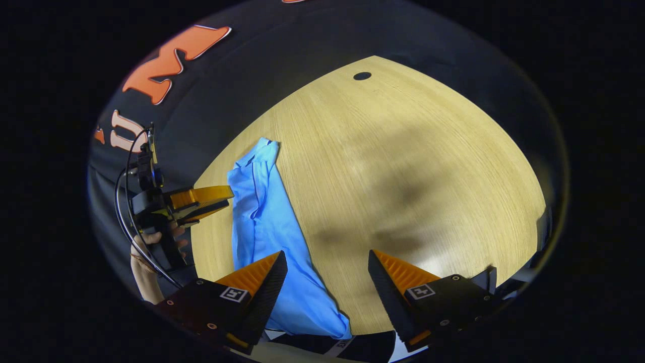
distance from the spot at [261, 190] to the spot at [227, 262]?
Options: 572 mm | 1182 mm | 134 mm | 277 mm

277 mm

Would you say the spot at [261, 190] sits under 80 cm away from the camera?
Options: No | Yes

Yes

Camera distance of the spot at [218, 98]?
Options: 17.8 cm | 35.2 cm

35.2 cm

